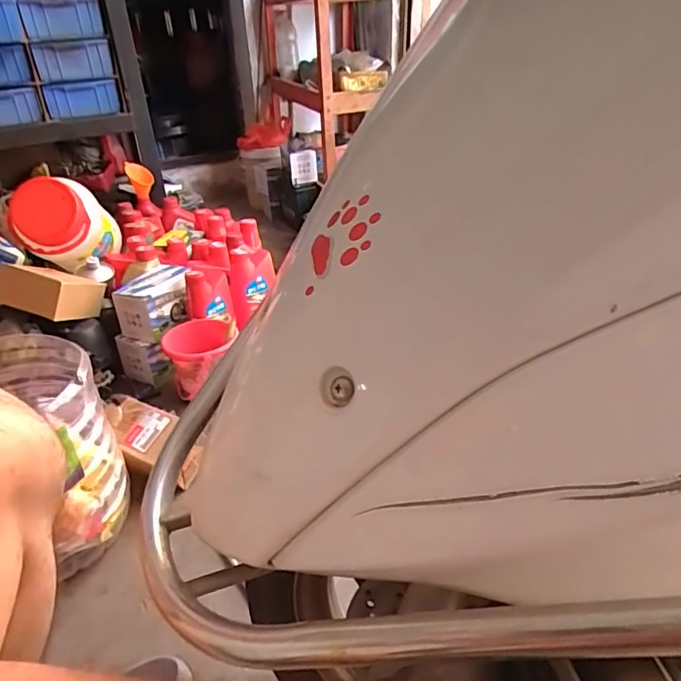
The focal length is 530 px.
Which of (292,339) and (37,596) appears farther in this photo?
(37,596)

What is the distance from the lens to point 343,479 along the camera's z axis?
0.772ft

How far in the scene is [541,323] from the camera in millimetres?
205

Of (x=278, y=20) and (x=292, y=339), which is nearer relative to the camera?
(x=292, y=339)

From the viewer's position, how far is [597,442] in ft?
0.652

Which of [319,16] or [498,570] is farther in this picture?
[319,16]

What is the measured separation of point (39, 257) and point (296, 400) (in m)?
1.123

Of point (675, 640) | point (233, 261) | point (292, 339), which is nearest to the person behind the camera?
point (675, 640)

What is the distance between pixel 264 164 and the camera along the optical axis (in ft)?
6.902

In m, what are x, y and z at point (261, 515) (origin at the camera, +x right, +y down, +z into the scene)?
(-0.039, 0.086, 0.257)

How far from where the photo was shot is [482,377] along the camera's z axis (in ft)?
0.694

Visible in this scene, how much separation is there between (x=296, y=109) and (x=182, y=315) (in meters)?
1.396

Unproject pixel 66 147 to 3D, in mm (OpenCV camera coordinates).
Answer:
(-1083, -760, 2040)

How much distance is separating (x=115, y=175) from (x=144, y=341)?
4.106ft

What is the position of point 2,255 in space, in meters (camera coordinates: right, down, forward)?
(-0.680, -0.171, 1.032)

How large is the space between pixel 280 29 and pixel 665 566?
2.435 metres

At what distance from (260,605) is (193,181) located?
2.135 m

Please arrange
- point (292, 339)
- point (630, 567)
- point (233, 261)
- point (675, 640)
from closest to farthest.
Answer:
1. point (675, 640)
2. point (630, 567)
3. point (292, 339)
4. point (233, 261)

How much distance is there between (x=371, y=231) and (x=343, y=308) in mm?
38

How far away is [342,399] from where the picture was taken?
240 mm

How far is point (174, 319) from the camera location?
3.810 ft

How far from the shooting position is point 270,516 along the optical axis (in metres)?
0.255

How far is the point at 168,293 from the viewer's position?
3.644 feet
